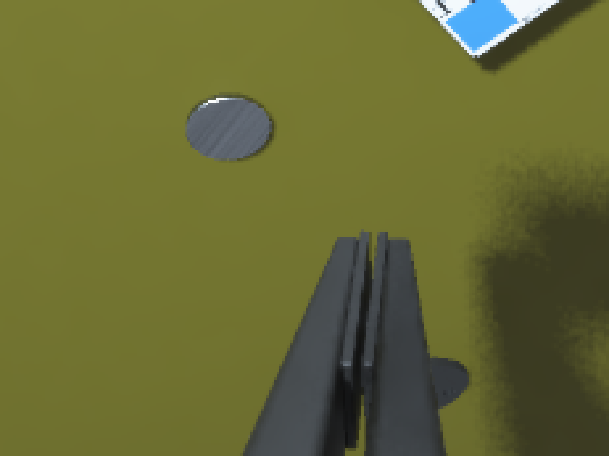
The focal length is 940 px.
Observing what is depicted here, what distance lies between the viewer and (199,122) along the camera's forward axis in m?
0.209

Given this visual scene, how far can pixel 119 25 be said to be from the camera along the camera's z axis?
19.1 cm

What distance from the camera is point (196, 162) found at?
8.68 inches

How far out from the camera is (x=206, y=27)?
0.635 ft

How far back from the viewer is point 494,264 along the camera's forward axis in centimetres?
26.3

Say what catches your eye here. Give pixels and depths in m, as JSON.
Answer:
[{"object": "coin", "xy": [228, 127], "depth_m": 0.211}]

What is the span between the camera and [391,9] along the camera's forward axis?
0.639ft
